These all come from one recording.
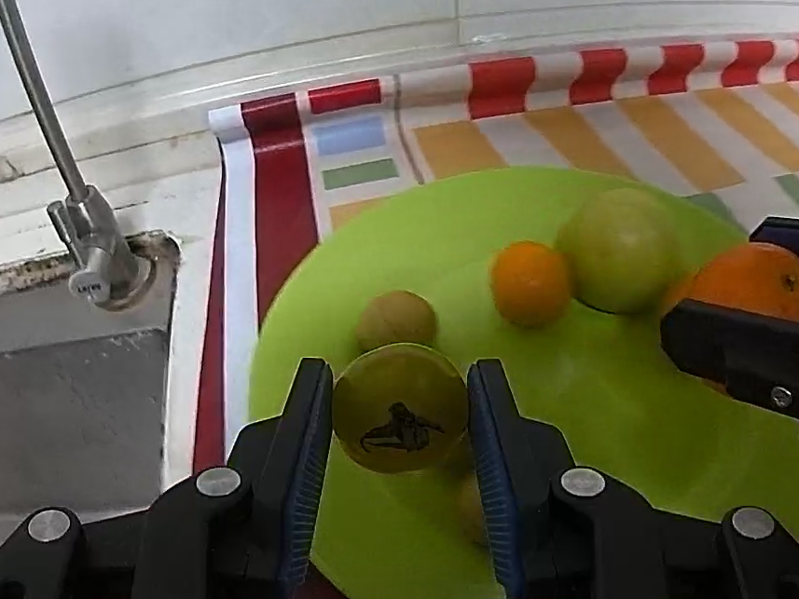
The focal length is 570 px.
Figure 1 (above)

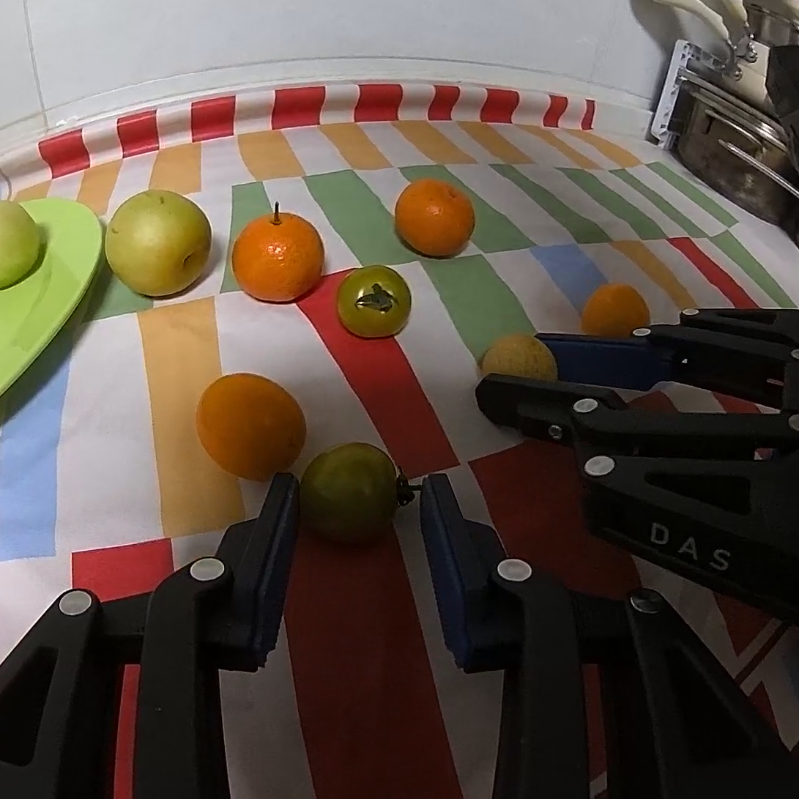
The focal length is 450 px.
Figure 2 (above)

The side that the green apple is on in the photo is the left.
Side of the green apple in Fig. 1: right.
